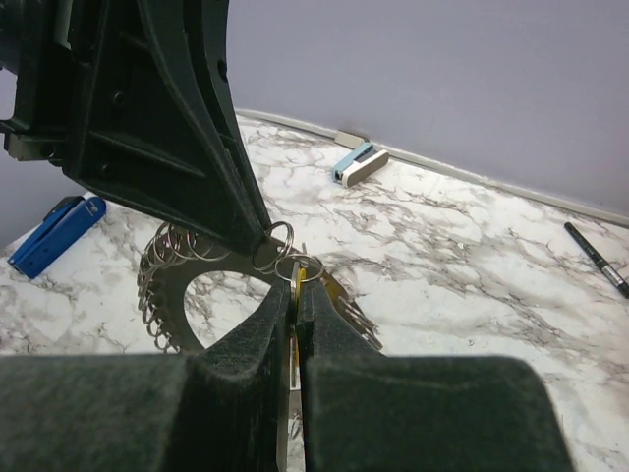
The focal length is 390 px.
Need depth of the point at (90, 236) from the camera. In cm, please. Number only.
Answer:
58.6
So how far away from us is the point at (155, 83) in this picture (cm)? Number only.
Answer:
15.2
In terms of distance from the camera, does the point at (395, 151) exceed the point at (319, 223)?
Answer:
yep
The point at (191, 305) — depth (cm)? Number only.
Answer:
49.0
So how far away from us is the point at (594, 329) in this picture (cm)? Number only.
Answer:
44.2
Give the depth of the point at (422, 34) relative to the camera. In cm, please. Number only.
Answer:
56.4
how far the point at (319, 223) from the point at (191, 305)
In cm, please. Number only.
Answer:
21.7
